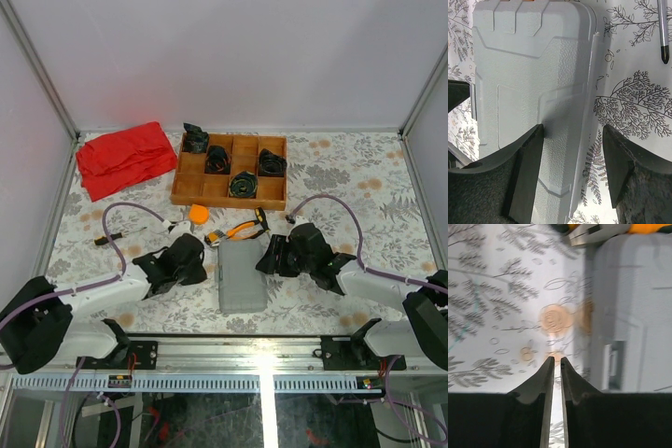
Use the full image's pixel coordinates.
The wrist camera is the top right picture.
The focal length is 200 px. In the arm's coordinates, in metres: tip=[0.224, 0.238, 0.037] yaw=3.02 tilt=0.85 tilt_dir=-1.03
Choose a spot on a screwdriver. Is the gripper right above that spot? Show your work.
Screwdriver: pixel (661, 21)
Spot straight below the gripper: (573, 129)
Error right in the image ~ 0.049 m
Error up in the image ~ 0.076 m
Image right, in the arm's axes = (cos(yaw), sin(yaw)) = (cos(3.02), sin(3.02)) = (-0.993, 0.121)
Image up, in the arm's axes = (-sin(yaw), cos(yaw)) = (-0.121, -0.993)
Move = error right * image right + error up * image up = 0.049 * (-0.993, 0.121) + 0.076 * (-0.121, -0.993) = (-0.058, -0.070) m
Target = tip + move = (0.224, 0.238) + (-0.058, -0.070) = (0.166, 0.168) m
Distance to move = sqrt((-0.058)**2 + (-0.070)**2) = 0.091 m
Lined up (within 0.02 m)? 0.091 >= 0.02, so no
